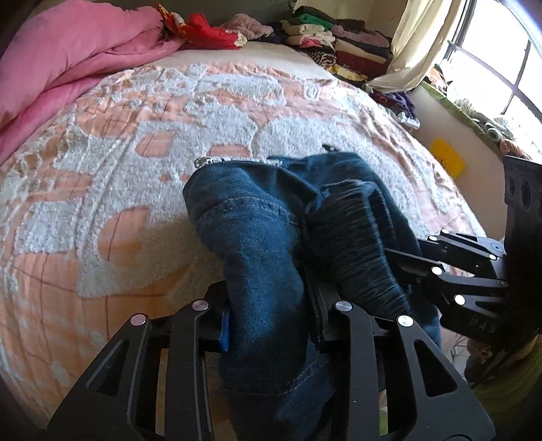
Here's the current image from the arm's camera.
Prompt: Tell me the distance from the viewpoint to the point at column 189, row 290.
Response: Roughly 133 millimeters from the viewpoint.

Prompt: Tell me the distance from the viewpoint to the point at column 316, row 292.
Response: Roughly 86 millimeters from the viewpoint.

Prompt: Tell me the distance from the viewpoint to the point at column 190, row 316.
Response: Roughly 68 millimeters from the viewpoint.

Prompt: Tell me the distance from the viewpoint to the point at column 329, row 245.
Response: Roughly 112 millimeters from the viewpoint.

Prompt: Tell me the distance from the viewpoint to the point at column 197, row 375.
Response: Roughly 44 millimeters from the viewpoint.

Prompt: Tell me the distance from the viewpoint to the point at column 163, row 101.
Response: Roughly 270 millimeters from the viewpoint.

